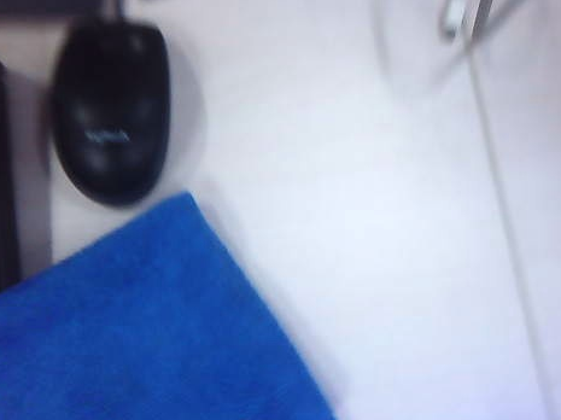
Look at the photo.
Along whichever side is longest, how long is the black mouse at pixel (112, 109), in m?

0.106 m

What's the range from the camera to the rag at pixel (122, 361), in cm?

27.4 cm

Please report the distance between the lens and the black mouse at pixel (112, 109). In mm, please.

284 mm

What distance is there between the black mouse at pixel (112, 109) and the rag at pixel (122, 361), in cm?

12.8 cm

